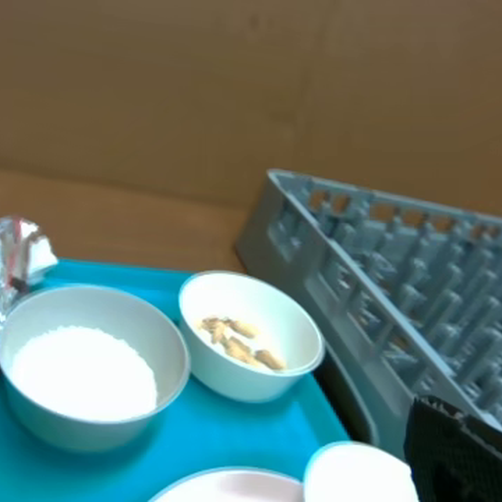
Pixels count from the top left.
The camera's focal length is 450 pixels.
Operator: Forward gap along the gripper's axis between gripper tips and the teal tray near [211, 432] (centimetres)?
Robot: About 15.5 centimeters.
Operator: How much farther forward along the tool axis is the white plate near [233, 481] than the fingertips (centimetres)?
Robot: Around 10.6 centimeters to go.
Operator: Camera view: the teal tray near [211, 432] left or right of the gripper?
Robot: Right, judging by the image.
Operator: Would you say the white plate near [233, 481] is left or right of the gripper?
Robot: right
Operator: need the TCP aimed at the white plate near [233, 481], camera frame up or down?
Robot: That's a move down.
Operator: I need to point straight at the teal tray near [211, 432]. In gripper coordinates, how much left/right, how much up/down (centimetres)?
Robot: Go 1.3 centimeters right and 17.7 centimeters down.
